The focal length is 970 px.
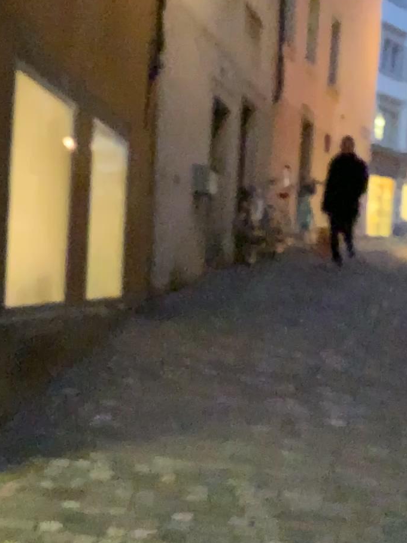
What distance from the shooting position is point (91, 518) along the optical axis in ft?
11.1

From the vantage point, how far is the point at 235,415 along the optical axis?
479 centimetres

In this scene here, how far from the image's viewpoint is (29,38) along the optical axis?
480 centimetres

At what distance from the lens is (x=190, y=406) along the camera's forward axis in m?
4.91

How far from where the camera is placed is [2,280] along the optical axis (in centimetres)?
452

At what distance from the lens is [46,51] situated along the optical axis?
5.05 metres

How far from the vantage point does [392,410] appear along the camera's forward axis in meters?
4.89

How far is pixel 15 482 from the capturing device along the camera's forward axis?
3.79 m
